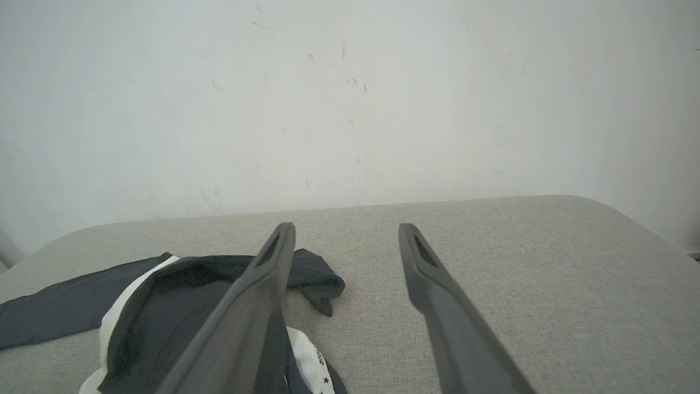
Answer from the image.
**between the spot at column 380, row 282 and the spot at column 518, row 22 which is further from camera**
It's the spot at column 518, row 22.

**Which is closer to where the photo was taken from, the spot at column 429, row 41 or the spot at column 249, row 292?**
The spot at column 249, row 292 sits closer.

**If you stretched a string from the spot at column 298, row 70 straight to the spot at column 518, row 22, how long would it be (cm)?**
About 40.3 cm, straight-line.

**Camera-to-spot at column 298, row 70 range (cm)?**
The camera is 51.5 cm from the spot at column 298, row 70.

**Where along the depth axis is the spot at column 65, row 190, counting from the camera (cm)?**
Roughly 67.7 cm.

**i need the depth for the spot at column 462, row 123
Use cm.**
The spot at column 462, row 123 sits about 55.0 cm away.

**How far off is the spot at column 65, row 190 from the spot at column 462, row 123 (cm)?**
approx 99.2 cm

**what is distance between the spot at column 429, row 41 and the spot at column 249, row 292
Use cm.**
That's roughly 53.7 cm.

